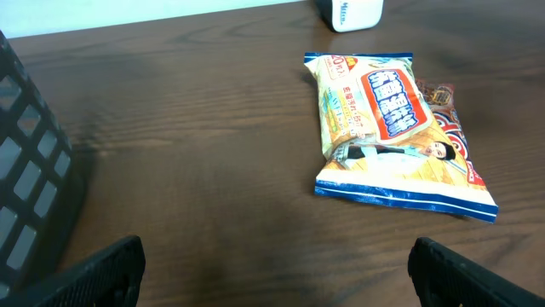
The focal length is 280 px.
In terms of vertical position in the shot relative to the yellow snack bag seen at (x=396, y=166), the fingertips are further down.
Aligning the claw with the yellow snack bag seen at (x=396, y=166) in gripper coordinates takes 0.093 m to the right and 0.029 m down.
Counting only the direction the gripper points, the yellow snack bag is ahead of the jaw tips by 0.113 m.
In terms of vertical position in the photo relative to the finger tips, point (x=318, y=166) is further up.
